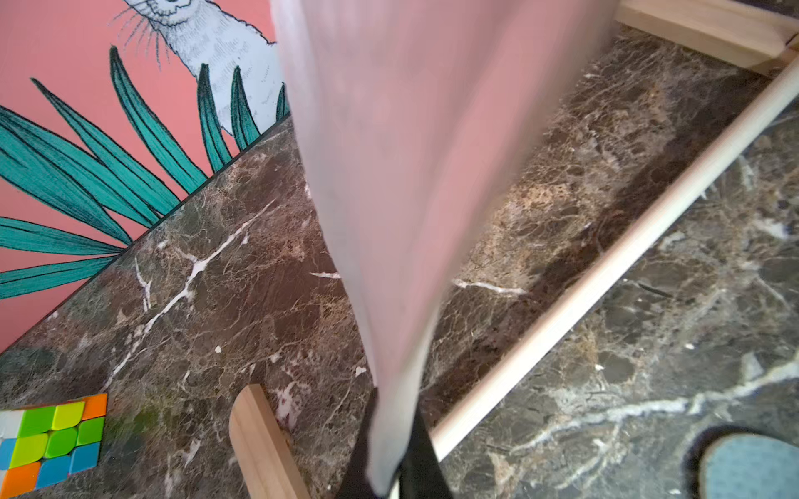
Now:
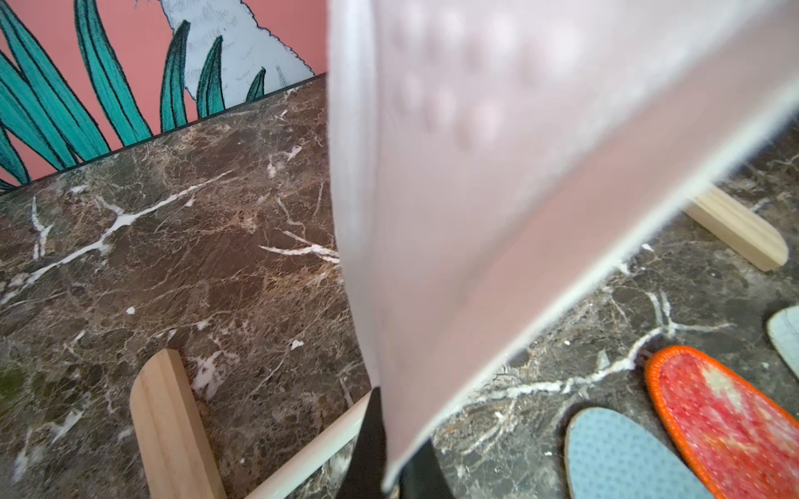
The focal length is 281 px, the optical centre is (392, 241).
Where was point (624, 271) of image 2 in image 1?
[776, 236]
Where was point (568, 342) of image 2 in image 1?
[691, 345]
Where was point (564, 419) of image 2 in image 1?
[695, 449]
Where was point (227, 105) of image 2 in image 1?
[261, 131]
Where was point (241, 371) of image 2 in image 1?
[315, 401]
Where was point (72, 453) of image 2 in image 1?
[199, 476]
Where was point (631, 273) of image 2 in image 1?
[789, 237]
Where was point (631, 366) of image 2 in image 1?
[797, 372]
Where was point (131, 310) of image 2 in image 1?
[218, 348]
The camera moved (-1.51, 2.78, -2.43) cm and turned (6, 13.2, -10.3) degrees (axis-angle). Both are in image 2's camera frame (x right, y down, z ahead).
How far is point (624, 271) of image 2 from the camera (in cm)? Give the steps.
Same point in image 1: (776, 236)
Lens distortion: small
With the camera's turn undone = (776, 236) rotated by (-6, -13.2, 10.3) degrees = (630, 313)
Disparity in y = 313 − 271 = 42 px
Pixels from centre = 313 − 241 = 72 px
Depth = (focal length × move down − pixels from centre × move ahead) / disparity = (281 × 2.78 − 72 × (-2.43)) / 42 = (781.18 − (-174.96)) / 42 = 956.14 / 42 = 22.8 cm
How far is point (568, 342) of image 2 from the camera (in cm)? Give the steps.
Same point in image 1: (691, 345)
Lens distortion: small
With the camera's turn undone = (691, 345) rotated by (-6, -13.2, 10.3) degrees = (568, 398)
Disparity in y = 398 − 342 = 56 px
Pixels from centre = 398 − 241 = 157 px
Depth = (focal length × move down − pixels from centre × move ahead) / disparity = (281 × 2.78 − 157 × (-2.43)) / 56 = (781.18 − (-381.51)) / 56 = 1162.69 / 56 = 20.8 cm
